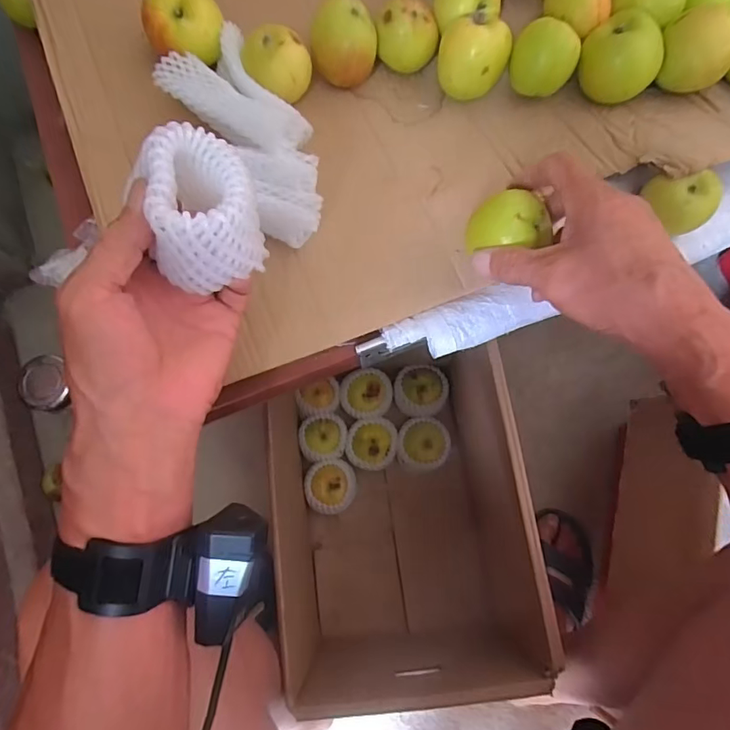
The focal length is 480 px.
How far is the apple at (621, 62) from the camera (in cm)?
40.2
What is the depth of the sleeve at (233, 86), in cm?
40.1
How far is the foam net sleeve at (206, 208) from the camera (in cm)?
25.0
